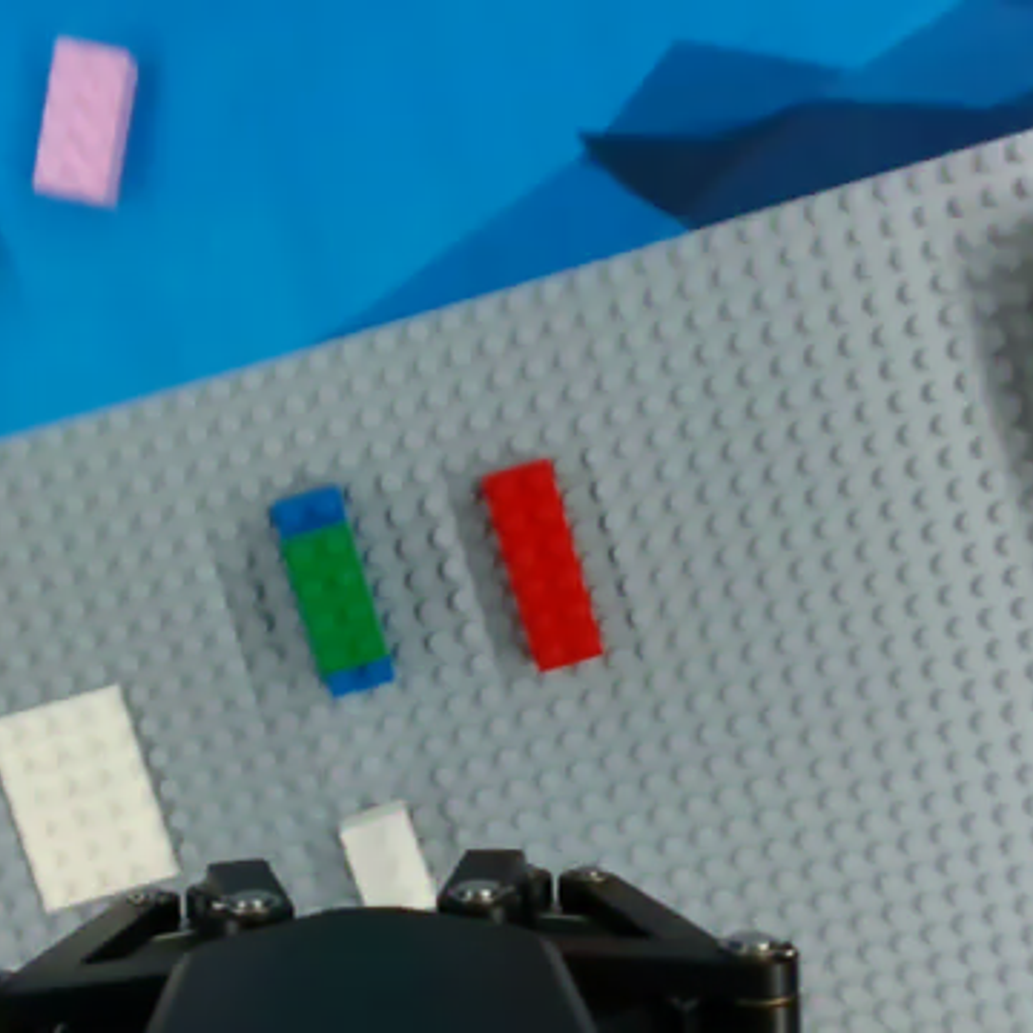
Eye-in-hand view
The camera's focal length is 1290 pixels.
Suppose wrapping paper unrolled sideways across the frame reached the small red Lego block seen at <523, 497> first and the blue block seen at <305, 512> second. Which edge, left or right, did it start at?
Right.

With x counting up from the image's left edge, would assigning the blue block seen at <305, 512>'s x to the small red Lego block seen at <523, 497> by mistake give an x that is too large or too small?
Too small.

